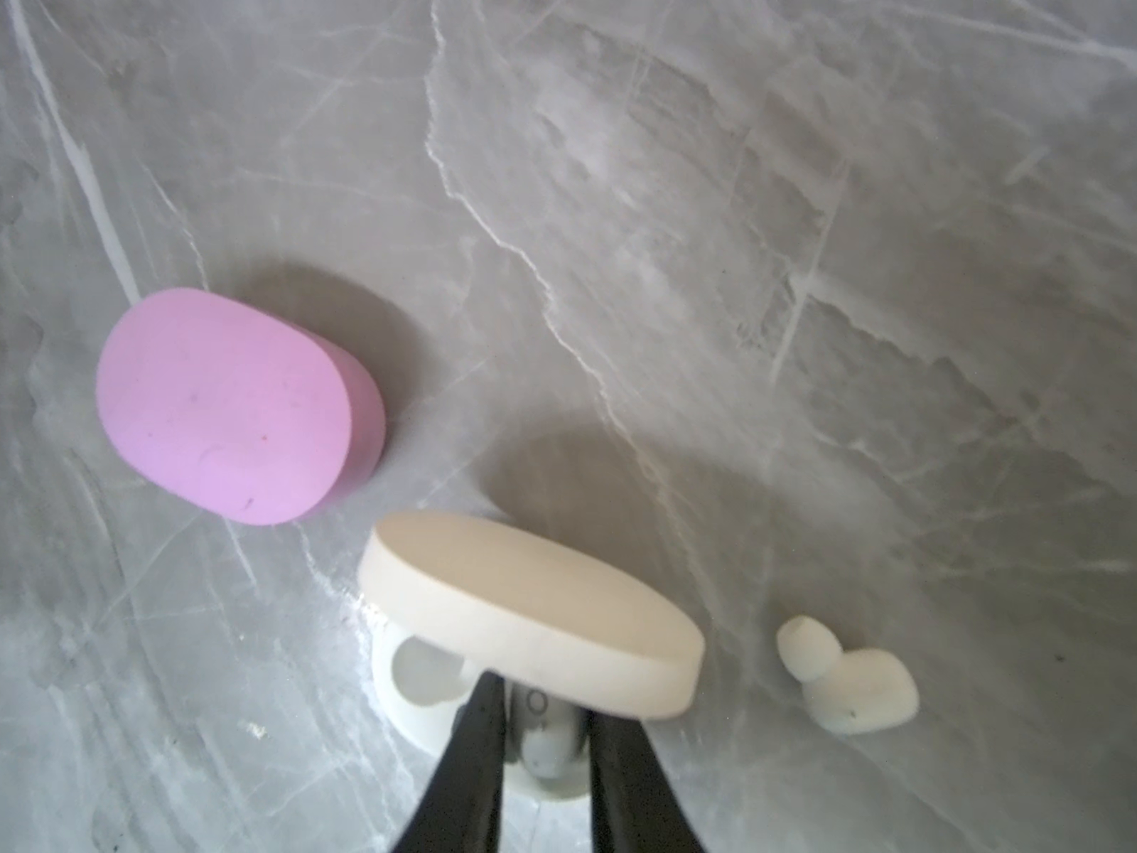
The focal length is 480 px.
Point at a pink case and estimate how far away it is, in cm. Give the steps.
Location: (239, 406)
Edge pixels: (102, 353), (371, 470)
Size in pixels = sqrt((371 - 102)^2 + (470 - 353)^2) = 293 px
Physical size: about 6.1 cm
Depth = focal length * physical size / size in pixels = 480 * 6.1 / 293 = 10.0 cm
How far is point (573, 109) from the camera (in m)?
0.118
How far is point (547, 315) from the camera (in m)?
0.118
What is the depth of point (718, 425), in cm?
11.4
